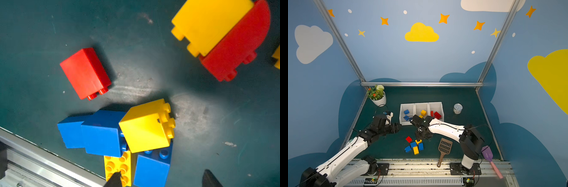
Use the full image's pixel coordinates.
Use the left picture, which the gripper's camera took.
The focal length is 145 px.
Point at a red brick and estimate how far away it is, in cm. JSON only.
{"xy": [85, 73], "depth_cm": 13.9}
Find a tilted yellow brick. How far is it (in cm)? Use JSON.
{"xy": [145, 126], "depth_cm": 12.6}
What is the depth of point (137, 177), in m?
0.148
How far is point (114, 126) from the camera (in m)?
0.136
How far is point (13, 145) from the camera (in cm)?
20.8
